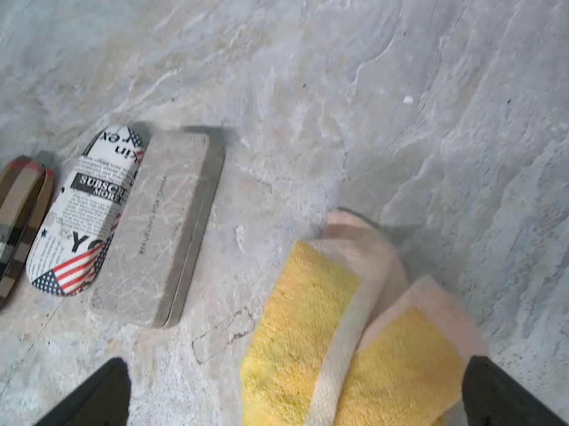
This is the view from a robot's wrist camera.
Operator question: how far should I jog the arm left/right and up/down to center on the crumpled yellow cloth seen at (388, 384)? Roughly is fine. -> 5 centimetres to the right / 7 centimetres down
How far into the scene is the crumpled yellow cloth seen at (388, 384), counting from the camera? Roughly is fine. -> 17 centimetres
